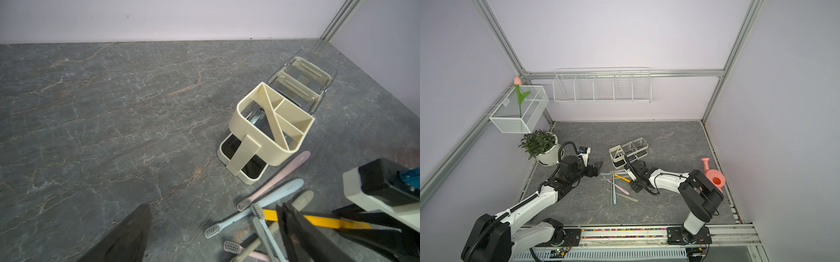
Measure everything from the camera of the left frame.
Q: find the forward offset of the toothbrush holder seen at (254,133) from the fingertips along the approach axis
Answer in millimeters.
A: Estimated 85 mm.
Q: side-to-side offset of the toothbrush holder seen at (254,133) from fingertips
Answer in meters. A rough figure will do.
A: Around 0.05 m right.
